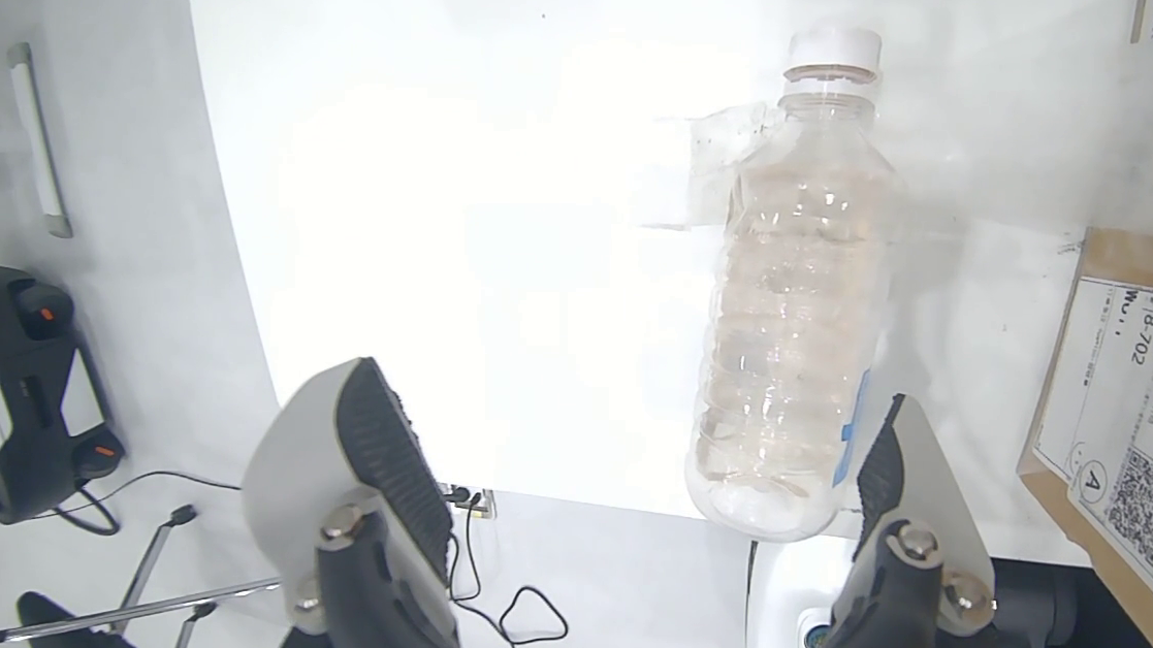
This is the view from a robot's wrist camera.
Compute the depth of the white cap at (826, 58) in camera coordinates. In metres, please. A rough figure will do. 0.15 m.
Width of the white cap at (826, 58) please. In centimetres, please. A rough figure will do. 2 cm.
